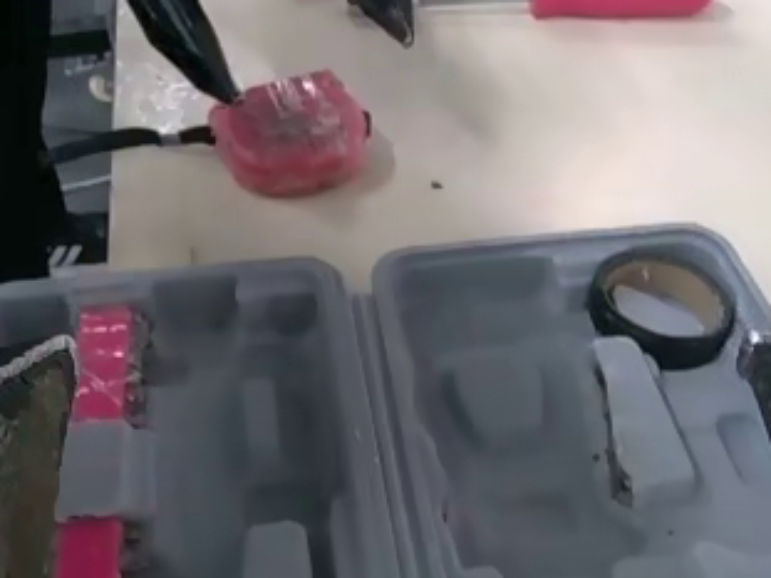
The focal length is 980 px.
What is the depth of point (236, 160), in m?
0.376
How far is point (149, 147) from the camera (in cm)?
40.8
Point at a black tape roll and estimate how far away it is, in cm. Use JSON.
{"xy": [655, 271], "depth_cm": 31.7}
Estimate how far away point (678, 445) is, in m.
0.276
